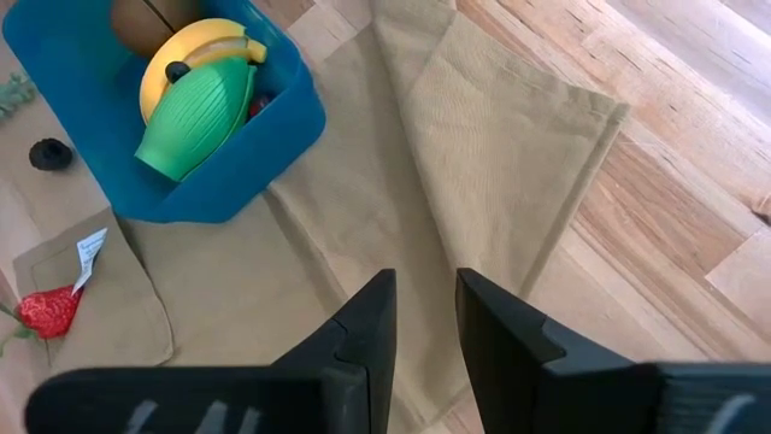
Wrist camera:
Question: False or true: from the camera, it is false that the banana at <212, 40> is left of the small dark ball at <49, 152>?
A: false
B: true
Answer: B

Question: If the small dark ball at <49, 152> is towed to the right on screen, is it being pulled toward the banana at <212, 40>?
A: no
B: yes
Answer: B

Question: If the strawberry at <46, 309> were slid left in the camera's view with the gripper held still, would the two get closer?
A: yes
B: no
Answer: B

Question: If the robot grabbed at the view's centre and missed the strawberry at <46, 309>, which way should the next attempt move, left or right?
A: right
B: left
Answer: B

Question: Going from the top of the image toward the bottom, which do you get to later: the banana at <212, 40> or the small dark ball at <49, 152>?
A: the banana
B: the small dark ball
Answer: B

